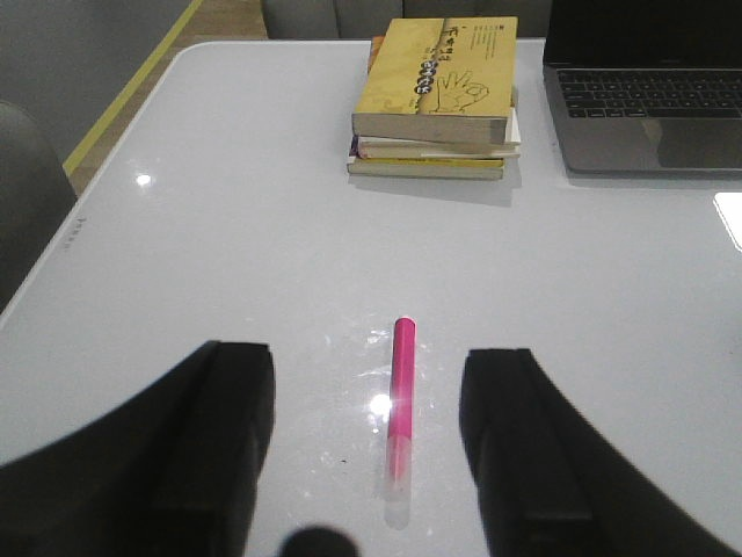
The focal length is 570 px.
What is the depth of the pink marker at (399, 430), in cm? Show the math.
Physical size ≈ 12.5 cm
Edges: (397, 500), (404, 317)
Size in pixels = √((404 - 397)² + (500 - 317)²) = 183 px
Depth = focal length × physical size / size in pixels = 570 × 12.5 / 183 = 38.9 cm
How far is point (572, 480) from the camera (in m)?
0.08
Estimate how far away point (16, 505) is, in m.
0.06
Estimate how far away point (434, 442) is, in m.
0.37
